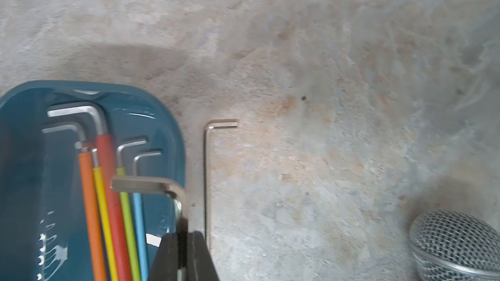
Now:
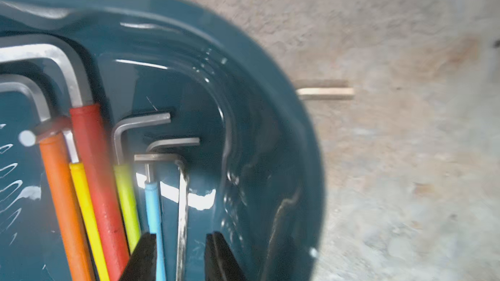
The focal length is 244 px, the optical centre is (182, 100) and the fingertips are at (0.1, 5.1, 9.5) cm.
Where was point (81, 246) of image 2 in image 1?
[95, 217]
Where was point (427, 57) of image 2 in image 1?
[271, 106]
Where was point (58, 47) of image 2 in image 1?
[93, 107]
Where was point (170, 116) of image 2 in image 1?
[145, 140]
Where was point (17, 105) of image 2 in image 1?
[69, 137]
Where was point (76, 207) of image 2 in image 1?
[94, 192]
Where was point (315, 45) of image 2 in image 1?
[217, 102]
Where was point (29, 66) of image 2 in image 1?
[77, 117]
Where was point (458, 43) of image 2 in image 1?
[284, 98]
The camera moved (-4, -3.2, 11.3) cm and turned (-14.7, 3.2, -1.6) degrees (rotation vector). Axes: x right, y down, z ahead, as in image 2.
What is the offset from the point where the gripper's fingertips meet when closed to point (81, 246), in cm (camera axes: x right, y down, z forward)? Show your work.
Match in image 1: (95, 217)
Lens distortion: small
Without the rotation = (95, 217) rotated by (14.7, -3.2, 1.6) degrees = (85, 146)
Shift in y = 146 - 246 = -100 px
Pixels from centre = 146 - 100 = 46 px
Depth = (focal length * move down - pixels from centre * move ahead) / shift = (244 * (-3.2) - 46 * 11.3) / (-100) = (-780.8 - 519.8) / (-100) = -1300.6 / (-100) = 13.0 cm
Right of the camera ~ -5.4 cm
Down from the camera ~ 7.2 cm
Offset = (right, down, depth) - fingertips = (-5.4, 7.2, 13.0) - (0.1, 5.1, 9.5) = (-5.5, 2.1, 3.5) cm
Between the fingers? no
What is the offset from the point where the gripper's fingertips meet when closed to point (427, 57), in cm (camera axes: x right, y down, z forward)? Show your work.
Match in image 1: (271, 106)
Lens distortion: small
Without the rotation = (271, 106) rotated by (14.7, -3.2, 1.6) degrees = (259, 45)
Shift in x = 259 - 427 = -168 px
Pixels from centre = 259 - 182 = 77 px
Depth = (focal length * move right - pixels from centre * move ahead) / shift = (244 * (-4) - 77 * 11.3) / (-168) = (-976 - 870.1) / (-168) = -1846.1 / (-168) = 11.0 cm
Right of the camera = (x - centre x) * depth / focal length = (427 - 182) * 11.0 / 244 = 11.0 cm
Down from the camera = (y - centre y) * depth / focal length = (57 - 100) * 11.0 / 244 = -1.9 cm
Offset = (right, down, depth) - fingertips = (11.0, -1.9, 11.0) - (0.1, 5.1, 9.5) = (10.9, -7.0, 1.5) cm
Between the fingers? no
